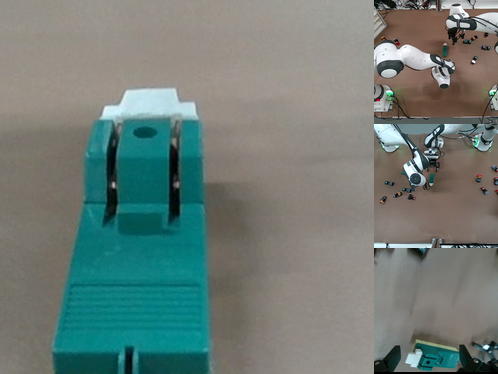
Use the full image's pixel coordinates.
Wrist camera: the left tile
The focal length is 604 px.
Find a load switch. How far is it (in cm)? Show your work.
Pixel: (137, 284)
Edges: (72, 253), (205, 253)
Apparent size = 205 - 72 = 133 px
Physical size: about 4.2 cm
Distance from the camera = focal length * physical size / apparent size = 604 * 4.2 / 133 = 19.1 cm
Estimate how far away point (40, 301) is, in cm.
21.7
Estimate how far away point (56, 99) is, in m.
0.345
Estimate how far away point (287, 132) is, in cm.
31.6
